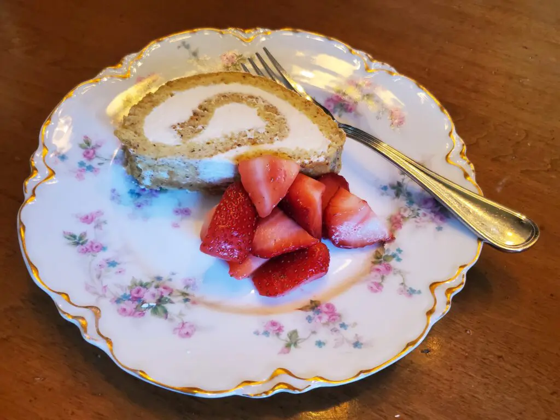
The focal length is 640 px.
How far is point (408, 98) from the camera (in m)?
0.349
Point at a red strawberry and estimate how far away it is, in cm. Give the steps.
Location: (231, 226)
Edge pixels: (223, 258), (240, 182)
Apparent span = √((240 - 223)² + (258 - 182)²) = 78 px
Real span ≈ 3.6 cm
Distance = focal length · real span / apparent span = 640 · 3.6 / 78 = 29.5 cm
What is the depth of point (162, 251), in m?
0.301
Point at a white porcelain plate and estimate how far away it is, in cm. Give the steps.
Location: (193, 291)
Edge pixels: (22, 231), (475, 237)
Apparent span = √((475 - 22)² + (237 - 231)²) = 453 px
Real span ≈ 21.0 cm
Distance = focal length · real span / apparent span = 640 · 21.0 / 453 = 29.7 cm
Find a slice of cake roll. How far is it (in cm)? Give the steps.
Location: (224, 131)
Edge pixels: (118, 136), (336, 126)
Apparent span = √((336 - 118)² + (136 - 126)²) = 218 px
Real span ≈ 11.0 cm
Distance = focal length · real span / apparent span = 640 · 11.0 / 218 = 32.3 cm
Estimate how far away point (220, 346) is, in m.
0.268
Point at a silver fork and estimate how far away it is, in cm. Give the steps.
Location: (438, 186)
Edge pixels: (248, 59), (530, 245)
Apparent span = √((530 - 248)² + (245 - 59)²) = 338 px
Real span ≈ 16.1 cm
Distance = focal length · real span / apparent span = 640 · 16.1 / 338 = 30.5 cm
